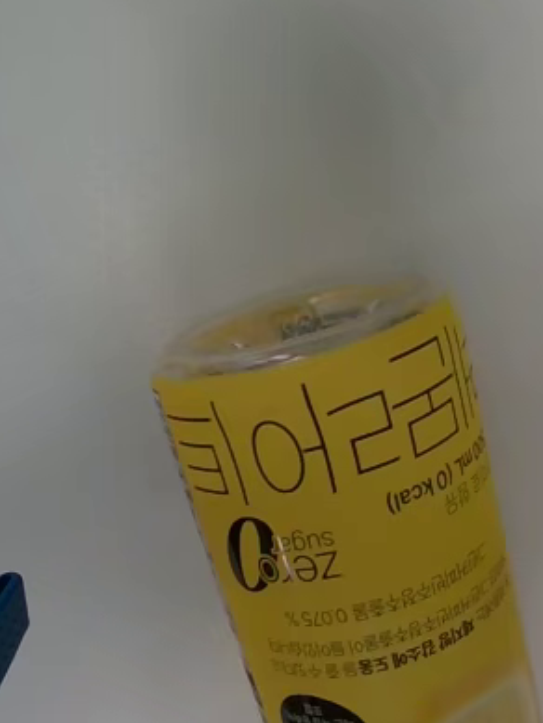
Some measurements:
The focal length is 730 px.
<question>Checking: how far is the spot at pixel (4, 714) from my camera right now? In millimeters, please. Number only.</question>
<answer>188</answer>
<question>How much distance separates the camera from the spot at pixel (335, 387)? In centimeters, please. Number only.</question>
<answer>11.9</answer>
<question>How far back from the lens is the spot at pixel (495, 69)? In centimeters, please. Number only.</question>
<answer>17.7</answer>
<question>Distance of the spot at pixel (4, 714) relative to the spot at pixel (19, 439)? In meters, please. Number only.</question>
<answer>0.075</answer>
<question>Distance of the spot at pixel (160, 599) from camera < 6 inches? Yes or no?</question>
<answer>no</answer>
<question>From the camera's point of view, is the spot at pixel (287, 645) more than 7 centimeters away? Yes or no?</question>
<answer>yes</answer>
